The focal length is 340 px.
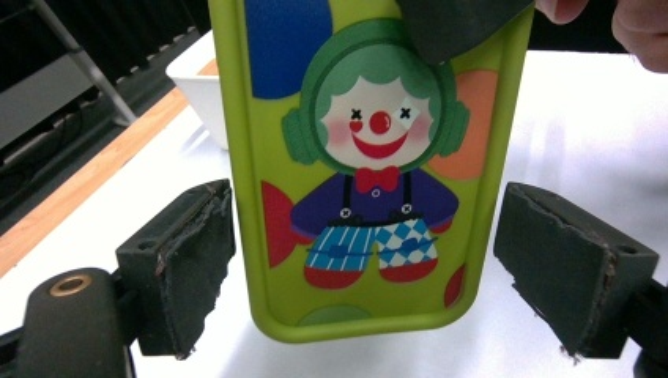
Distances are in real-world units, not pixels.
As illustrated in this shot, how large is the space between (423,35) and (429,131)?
2.2cm

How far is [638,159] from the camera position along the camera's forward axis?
254 millimetres

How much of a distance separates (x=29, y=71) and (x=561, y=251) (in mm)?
2194

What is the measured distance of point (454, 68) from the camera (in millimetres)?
76

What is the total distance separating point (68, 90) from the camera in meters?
1.480

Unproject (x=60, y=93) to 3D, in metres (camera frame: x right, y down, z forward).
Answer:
(-1.174, -0.412, 1.456)

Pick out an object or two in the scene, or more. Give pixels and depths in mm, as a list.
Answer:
- clown (371, 158): 84 mm
- white tray (196, 77): 276 mm

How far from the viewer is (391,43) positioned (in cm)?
7.3

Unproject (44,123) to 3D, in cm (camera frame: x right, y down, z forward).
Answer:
(-148.6, -33.9, 174.3)

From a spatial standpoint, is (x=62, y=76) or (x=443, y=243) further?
(x=62, y=76)

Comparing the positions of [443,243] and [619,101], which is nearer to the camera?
[443,243]

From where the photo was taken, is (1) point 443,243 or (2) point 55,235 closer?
(1) point 443,243

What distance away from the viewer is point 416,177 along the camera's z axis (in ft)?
0.284

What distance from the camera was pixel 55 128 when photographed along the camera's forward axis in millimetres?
1825

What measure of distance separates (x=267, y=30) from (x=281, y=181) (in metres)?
0.034

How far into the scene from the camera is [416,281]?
0.329 ft

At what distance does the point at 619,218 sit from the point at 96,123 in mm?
2180

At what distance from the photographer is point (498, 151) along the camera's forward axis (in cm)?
8.6
